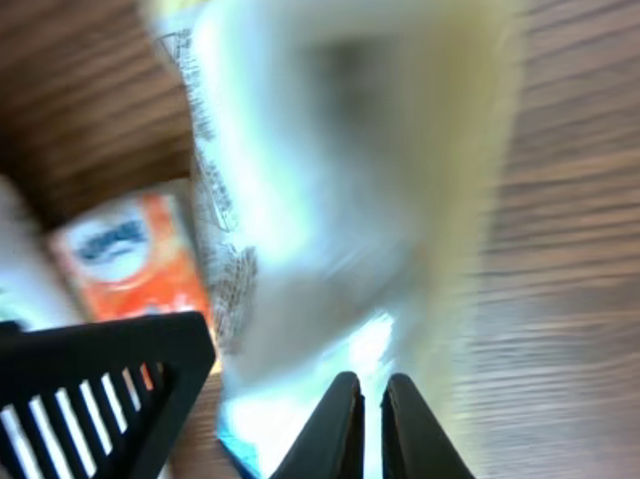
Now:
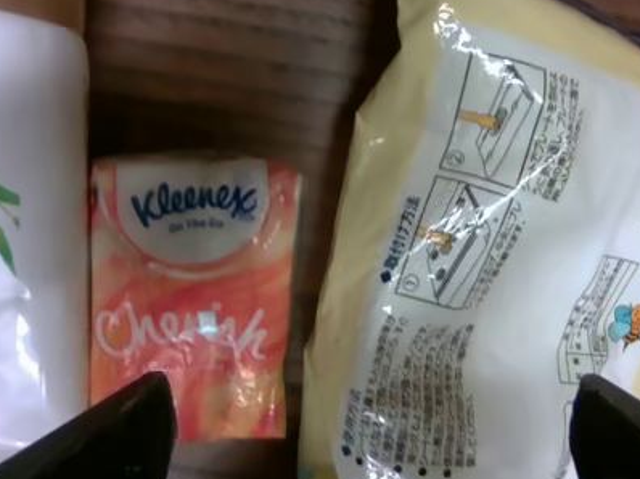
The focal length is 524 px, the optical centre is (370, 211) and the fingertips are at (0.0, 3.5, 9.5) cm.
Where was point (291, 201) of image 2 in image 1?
[165, 217]
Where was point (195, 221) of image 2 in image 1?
[115, 252]
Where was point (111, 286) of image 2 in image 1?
[95, 306]
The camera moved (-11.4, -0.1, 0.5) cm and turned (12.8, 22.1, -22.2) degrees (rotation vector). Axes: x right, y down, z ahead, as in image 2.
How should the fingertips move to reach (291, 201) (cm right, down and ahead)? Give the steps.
In image 1: (165, 217)
Lens distortion: small
With the camera's turn undone = (165, 217) rotated by (-12.8, -22.1, 22.2) degrees = (-133, 204)
Disparity in x = -133 - 291 = -424 px
Pixels from centre = -133 - 370 = -503 px
Depth = (focal length * move right - pixels from centre * move ahead) / disparity = (524 * (-11.4) - (-503) * 0.5) / (-424) = (-5973.6 - (-251.5)) / (-424) = -5722.1 / (-424) = 13.5 cm
Right of the camera = (x - centre x) * depth / focal length = (291 - 370) * 13.5 / 524 = -2.0 cm
Down from the camera = (y - centre y) * depth / focal length = (201 - 211) * 13.5 / 524 = -0.3 cm
From the fingertips = (right, down, depth) - fingertips = (-2.0, -0.3, 13.5) - (0.0, 3.5, 9.5) = (-2.0, -3.8, 4.0) cm
Is that point where the fingertips would close? no
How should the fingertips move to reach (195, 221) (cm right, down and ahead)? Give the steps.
In image 1: (115, 252)
Lens distortion: small
With the camera's turn undone = (115, 252) rotated by (-12.8, -22.1, 22.2) degrees = (-242, 219)
Disparity in x = -242 - 195 = -437 px
Pixels from centre = -242 - 370 = -612 px
Depth = (focal length * move right - pixels from centre * move ahead) / disparity = (524 * (-11.4) - (-612) * 0.5) / (-437) = (-5973.6 - (-306)) / (-437) = -5667.6 / (-437) = 13.0 cm
Right of the camera = (x - centre x) * depth / focal length = (195 - 370) * 13.0 / 524 = -4.3 cm
Down from the camera = (y - centre y) * depth / focal length = (221 - 211) * 13.0 / 524 = 0.2 cm
From the fingertips = (right, down, depth) - fingertips = (-4.3, 0.2, 13.0) - (0.0, 3.5, 9.5) = (-4.3, -3.3, 3.5) cm
Is that point where the fingertips would close? no
